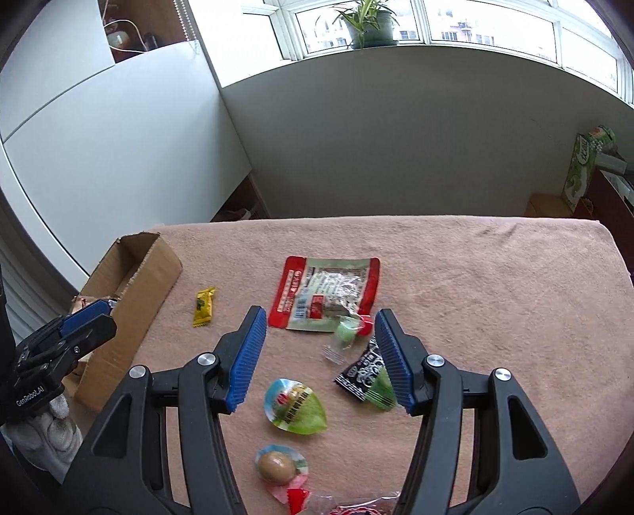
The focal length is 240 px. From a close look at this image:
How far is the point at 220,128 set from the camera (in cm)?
64.8

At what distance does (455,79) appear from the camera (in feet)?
1.394

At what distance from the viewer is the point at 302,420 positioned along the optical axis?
141 millimetres

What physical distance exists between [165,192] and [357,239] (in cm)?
49.3

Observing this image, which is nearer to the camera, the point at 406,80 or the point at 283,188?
the point at 406,80

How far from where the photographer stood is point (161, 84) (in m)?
0.413

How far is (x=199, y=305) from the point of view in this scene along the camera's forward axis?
249mm

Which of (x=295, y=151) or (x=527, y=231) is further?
(x=295, y=151)

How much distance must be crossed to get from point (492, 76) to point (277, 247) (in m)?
0.658

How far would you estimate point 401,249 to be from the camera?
241 mm

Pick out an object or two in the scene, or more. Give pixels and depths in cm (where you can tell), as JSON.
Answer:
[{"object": "green jelly cup", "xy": [295, 404], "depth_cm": 14.6}, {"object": "wrapped brown egg", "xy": [277, 468]}, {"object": "small green candy", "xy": [344, 333], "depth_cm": 18.0}, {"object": "pink cloth", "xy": [495, 297], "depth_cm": 17.3}, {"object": "green carton", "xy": [581, 176]}]

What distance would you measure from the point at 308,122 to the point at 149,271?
58.4 cm

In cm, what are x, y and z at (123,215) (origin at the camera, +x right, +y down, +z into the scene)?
(-41.3, -7.4, 39.5)

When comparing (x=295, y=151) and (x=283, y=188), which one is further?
(x=283, y=188)

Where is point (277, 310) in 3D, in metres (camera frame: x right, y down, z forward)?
(-0.039, 0.059, 0.230)

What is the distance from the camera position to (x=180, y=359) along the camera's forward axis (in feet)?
0.694

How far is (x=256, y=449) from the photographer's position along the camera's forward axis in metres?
0.138

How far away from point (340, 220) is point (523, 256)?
0.220 m
